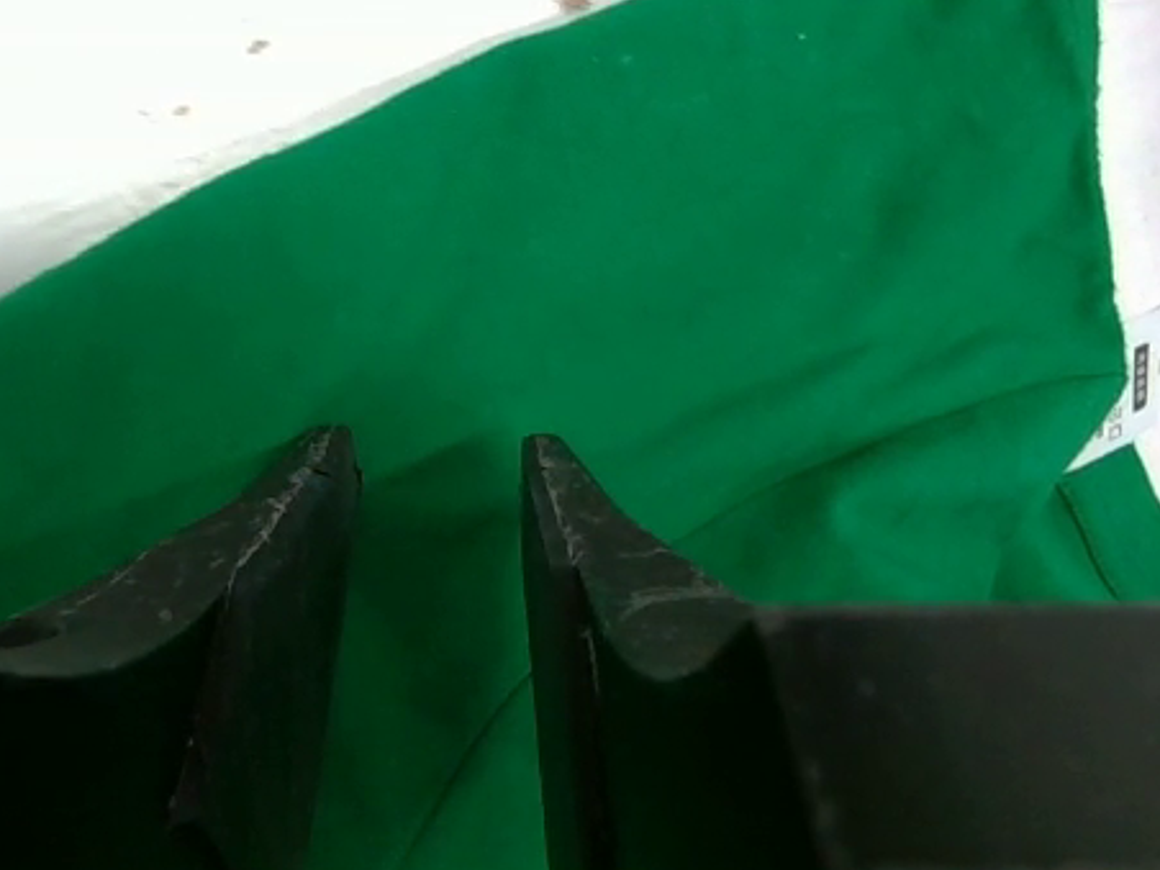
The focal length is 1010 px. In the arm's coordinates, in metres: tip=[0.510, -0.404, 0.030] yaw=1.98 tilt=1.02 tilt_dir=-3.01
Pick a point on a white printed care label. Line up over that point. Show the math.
White printed care label: at (1135, 411)
Spot straight below the gripper: (400, 453)
Gap right in the image ~ 0.177 m
Gap up in the image ~ 0.007 m
Image right, in the arm's axes = (cos(yaw), sin(yaw)) = (cos(1.98), sin(1.98)) = (-0.398, 0.917)
Image up, in the arm's axes = (-sin(yaw), cos(yaw)) = (-0.917, -0.398)
Move = gap right * image right + gap up * image up = 0.177 * (-0.398, 0.917) + 0.007 * (-0.917, -0.398) = (-0.077, 0.160) m
Goal = tip + move = (0.510, -0.404) + (-0.077, 0.160) = (0.433, -0.244) m
Distance to move = sqrt((-0.077)**2 + 0.160**2) = 0.178 m
Lined up already (within 0.02 m)? 0.178 >= 0.02, so no
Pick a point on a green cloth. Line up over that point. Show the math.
Green cloth: at (758, 232)
Spot straight below the gripper: (400, 453)
Gap right in the image ~ 0.071 m
Gap up in the image ~ 0.040 m
Image right, in the arm's axes = (cos(yaw), sin(yaw)) = (cos(1.98), sin(1.98)) = (-0.398, 0.917)
Image up, in the arm's axes = (-sin(yaw), cos(yaw)) = (-0.917, -0.398)
Move = gap right * image right + gap up * image up = 0.071 * (-0.398, 0.917) + 0.040 * (-0.917, -0.398) = (-0.065, 0.049) m
Goal = tip + move = (0.510, -0.404) + (-0.065, 0.049) = (0.445, -0.355) m
Distance to move = sqrt((-0.065)**2 + 0.049**2) = 0.081 m
Lined up already (within 0.02 m)? 0.081 >= 0.02, so no
